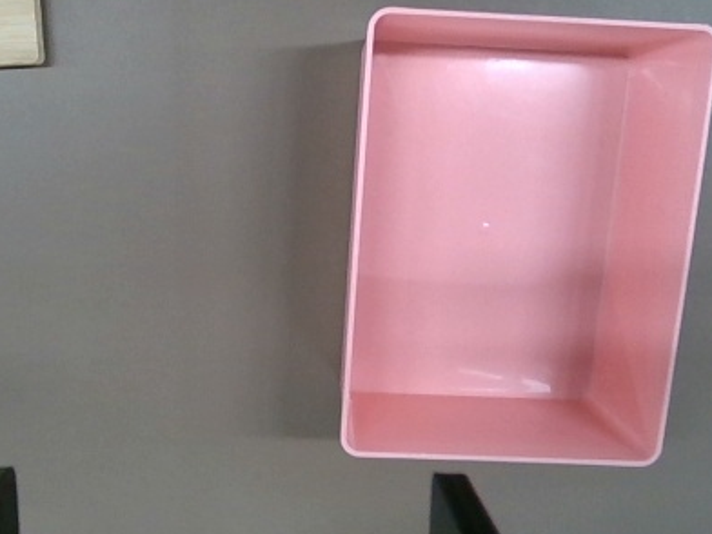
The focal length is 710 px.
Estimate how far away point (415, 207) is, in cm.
58.6
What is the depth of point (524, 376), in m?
0.611
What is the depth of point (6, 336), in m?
0.604
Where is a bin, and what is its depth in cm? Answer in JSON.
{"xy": [509, 237], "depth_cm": 59.1}
